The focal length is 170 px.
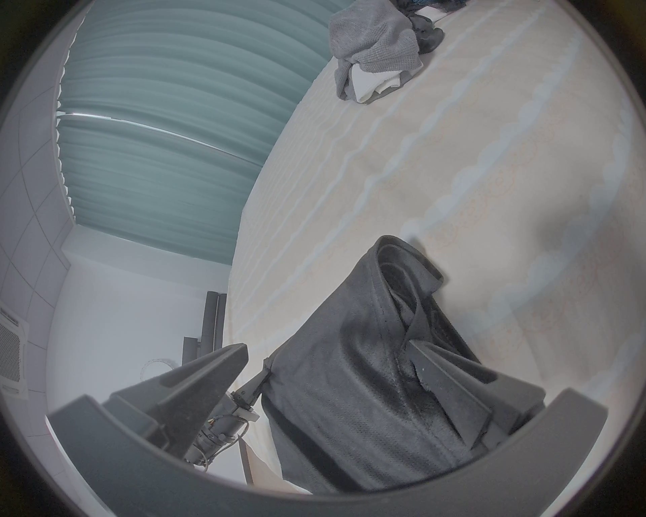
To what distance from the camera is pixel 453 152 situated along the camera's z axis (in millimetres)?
105

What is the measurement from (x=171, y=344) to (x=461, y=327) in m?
2.613

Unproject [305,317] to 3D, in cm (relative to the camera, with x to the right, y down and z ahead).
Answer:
(-2.3, 7.8, 22.6)

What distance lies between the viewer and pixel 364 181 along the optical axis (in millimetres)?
187

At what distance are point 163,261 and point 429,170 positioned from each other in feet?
9.281

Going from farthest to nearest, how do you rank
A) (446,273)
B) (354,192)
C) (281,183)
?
1. (281,183)
2. (354,192)
3. (446,273)

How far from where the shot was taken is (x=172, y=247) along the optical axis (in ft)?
6.270

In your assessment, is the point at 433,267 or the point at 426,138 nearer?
the point at 433,267

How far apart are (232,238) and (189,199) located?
72.3 centimetres

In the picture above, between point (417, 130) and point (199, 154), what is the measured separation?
1715 mm

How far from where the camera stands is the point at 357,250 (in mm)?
175

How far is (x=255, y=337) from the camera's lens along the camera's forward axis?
0.381m

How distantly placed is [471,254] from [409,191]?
0.075 metres

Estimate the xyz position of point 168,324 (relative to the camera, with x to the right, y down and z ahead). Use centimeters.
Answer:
(-191.9, 81.1, 164.7)

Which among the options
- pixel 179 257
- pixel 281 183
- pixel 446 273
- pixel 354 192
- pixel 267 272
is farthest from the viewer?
pixel 179 257

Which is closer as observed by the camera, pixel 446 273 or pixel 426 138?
pixel 446 273

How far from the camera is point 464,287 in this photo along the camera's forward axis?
8.9 centimetres

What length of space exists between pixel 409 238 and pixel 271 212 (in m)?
0.449

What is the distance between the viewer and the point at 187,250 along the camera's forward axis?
2032mm

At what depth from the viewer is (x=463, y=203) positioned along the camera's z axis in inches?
3.80

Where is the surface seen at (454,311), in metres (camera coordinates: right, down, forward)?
(0.081, 0.033, 0.090)

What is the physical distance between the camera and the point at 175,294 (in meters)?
1.850

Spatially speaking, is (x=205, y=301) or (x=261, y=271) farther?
(x=205, y=301)
